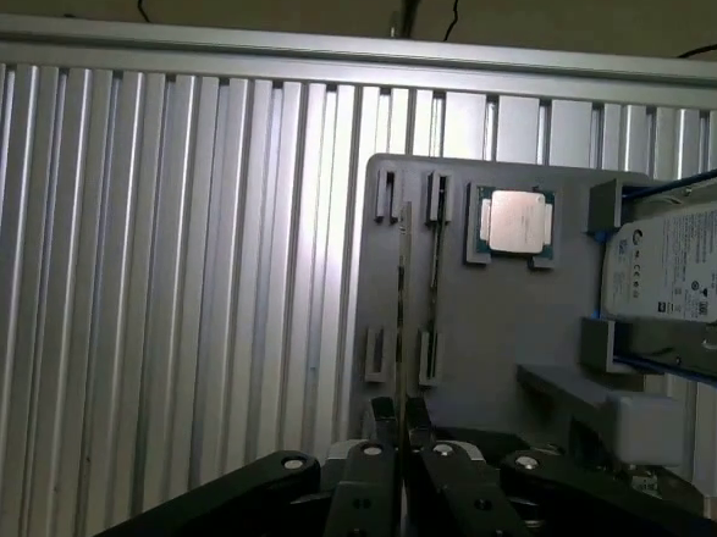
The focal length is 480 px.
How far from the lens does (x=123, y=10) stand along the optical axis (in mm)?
1188

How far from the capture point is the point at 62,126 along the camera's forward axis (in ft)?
1.16

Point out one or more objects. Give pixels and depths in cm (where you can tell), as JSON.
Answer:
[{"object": "tray", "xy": [507, 338], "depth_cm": 33.9}, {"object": "ram", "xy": [403, 315]}]

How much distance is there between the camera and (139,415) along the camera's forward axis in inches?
13.60

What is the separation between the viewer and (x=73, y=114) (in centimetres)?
35.3

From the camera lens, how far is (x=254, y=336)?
1.143 ft

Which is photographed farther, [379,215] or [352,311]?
[352,311]

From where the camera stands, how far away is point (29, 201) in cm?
35.1

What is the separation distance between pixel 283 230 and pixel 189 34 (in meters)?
0.16

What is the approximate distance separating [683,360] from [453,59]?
0.25 meters

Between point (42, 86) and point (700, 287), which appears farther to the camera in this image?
point (42, 86)

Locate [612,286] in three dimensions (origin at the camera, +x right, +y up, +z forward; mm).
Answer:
(171, -12, 321)

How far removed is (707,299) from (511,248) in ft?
0.39

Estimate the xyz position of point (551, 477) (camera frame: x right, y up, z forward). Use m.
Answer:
(0.039, -0.042, 0.095)

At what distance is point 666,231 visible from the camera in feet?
0.89

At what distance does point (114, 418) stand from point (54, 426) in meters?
0.04

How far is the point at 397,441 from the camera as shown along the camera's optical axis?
11.8cm

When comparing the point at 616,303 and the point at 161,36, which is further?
the point at 161,36
